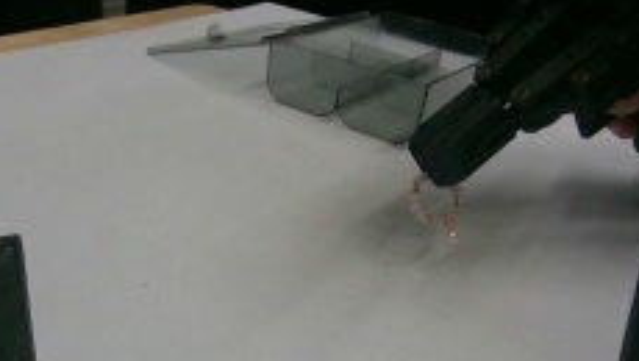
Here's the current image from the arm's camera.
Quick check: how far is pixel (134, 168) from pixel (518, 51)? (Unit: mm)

200

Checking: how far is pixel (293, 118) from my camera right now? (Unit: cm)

42.7

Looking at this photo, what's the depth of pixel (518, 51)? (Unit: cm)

28.0

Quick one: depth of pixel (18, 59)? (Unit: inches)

17.8

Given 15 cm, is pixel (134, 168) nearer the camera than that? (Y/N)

N

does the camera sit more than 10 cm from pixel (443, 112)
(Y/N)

Y

